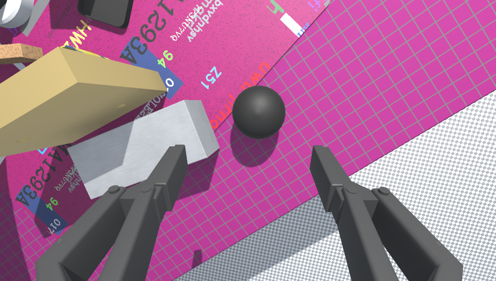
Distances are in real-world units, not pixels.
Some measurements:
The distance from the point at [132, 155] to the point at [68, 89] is 11.8 centimeters.
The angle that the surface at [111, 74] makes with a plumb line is 0 deg.
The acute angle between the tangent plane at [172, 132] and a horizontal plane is 0 deg.
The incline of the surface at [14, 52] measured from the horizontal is 0 deg.
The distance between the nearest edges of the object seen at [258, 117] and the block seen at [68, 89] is 10.4 centimeters.
